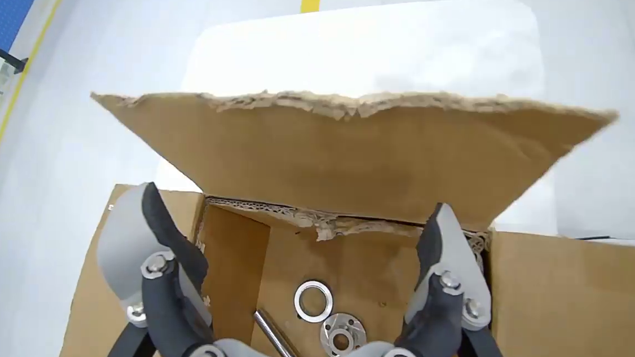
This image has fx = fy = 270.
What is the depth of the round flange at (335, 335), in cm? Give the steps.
Actual size ≈ 5.6 cm
Endpoints: (321, 343), (360, 323)
Size in pixels = √((360 - 321)² + (343 - 323)²) = 44 px
Distance from the camera = focal length × actual size / size in pixels = 270 × 5.6 / 44 = 34.4 cm
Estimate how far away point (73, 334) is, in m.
0.246
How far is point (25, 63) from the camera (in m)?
2.029
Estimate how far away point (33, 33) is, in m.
2.111
